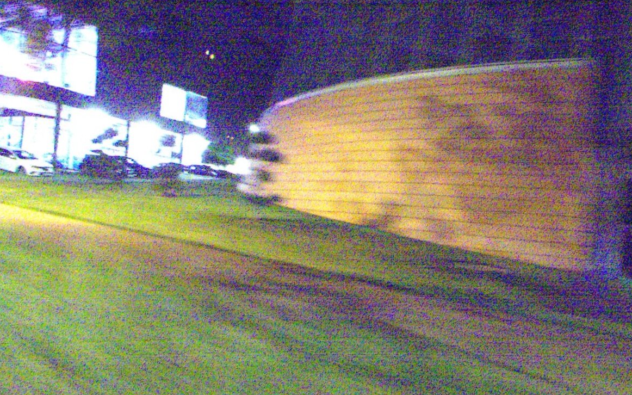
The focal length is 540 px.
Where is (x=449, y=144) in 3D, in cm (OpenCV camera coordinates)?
(355, -135, 1395)

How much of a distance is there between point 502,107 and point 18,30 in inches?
436

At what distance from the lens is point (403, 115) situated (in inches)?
601

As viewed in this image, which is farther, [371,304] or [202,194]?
[202,194]

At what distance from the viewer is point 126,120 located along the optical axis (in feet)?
144

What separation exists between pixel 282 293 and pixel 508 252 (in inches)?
273

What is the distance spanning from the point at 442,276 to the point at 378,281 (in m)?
1.27

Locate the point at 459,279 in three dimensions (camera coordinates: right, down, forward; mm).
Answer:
(2516, 1384, 9136)

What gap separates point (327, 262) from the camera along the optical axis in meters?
10.5

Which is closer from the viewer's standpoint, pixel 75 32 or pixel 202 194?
pixel 75 32

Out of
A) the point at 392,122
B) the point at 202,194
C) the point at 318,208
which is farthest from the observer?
the point at 202,194

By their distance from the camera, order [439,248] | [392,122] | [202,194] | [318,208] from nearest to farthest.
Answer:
1. [439,248]
2. [392,122]
3. [318,208]
4. [202,194]

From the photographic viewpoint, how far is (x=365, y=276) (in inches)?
367

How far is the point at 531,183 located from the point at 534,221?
0.92 m

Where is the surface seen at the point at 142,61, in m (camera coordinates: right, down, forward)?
(-13.71, -10.42, 45.02)

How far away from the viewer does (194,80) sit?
50.1 metres

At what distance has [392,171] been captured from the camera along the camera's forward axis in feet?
48.8

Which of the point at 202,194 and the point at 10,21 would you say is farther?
the point at 202,194

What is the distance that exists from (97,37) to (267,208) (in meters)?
6.47

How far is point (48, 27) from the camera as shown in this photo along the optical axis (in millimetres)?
12394

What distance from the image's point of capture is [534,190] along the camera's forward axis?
12.3 metres

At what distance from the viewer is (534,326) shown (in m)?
6.75

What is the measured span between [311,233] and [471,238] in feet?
12.8
